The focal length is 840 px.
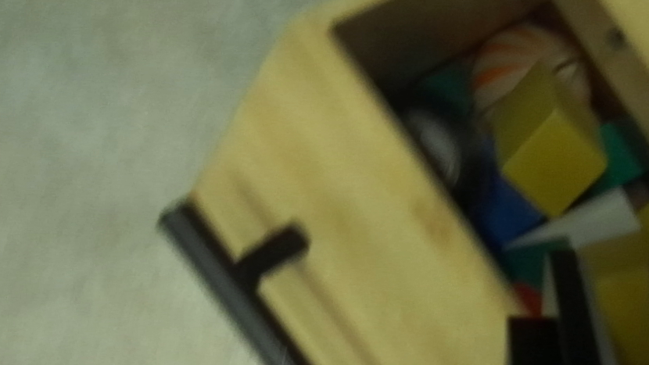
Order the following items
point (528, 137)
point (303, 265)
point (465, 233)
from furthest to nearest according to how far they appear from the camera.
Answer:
point (528, 137)
point (303, 265)
point (465, 233)

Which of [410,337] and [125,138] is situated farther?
[125,138]

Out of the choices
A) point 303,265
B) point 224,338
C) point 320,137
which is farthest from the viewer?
point 224,338

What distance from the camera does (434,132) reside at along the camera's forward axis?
287 mm

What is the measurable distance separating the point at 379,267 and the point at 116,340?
0.416 ft

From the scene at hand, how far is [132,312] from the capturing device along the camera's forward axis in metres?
0.32

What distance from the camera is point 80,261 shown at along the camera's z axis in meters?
0.32

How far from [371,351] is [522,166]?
94 mm

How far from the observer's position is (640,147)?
0.35m

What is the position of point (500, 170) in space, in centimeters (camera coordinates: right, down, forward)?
(6.5, -0.5, 30.6)

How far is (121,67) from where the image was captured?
0.35m

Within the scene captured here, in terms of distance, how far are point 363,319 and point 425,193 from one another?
72 millimetres

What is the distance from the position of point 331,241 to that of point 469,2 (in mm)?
90

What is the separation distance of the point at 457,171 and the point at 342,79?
99 millimetres

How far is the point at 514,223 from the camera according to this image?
0.31m

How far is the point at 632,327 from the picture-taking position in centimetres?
27.4

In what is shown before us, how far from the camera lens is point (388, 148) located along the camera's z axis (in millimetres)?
195

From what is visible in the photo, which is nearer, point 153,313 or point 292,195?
point 292,195

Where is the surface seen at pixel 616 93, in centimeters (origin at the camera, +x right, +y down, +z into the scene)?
(12.9, -4.0, 36.1)

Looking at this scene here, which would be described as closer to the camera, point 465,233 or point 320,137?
point 465,233

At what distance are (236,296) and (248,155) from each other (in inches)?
1.69

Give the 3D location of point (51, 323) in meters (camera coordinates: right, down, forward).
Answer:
(-0.094, 0.050, 0.307)

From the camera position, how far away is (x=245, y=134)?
0.823ft
